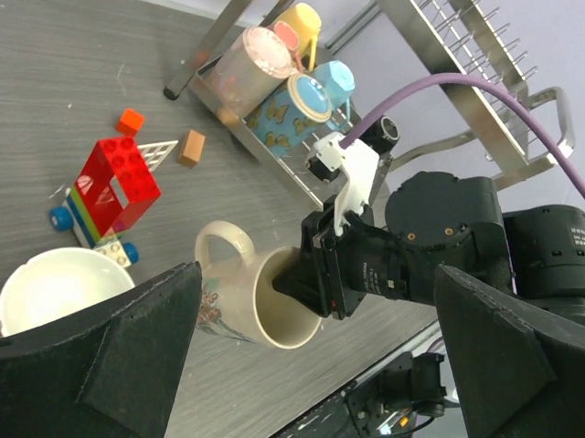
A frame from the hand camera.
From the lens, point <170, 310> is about 0.121 metres away.
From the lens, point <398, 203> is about 0.248 metres away.
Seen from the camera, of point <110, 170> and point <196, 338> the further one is point <196, 338>.
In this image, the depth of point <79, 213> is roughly 0.447 metres.
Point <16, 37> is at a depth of 0.523 metres.
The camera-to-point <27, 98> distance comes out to 0.503 metres.
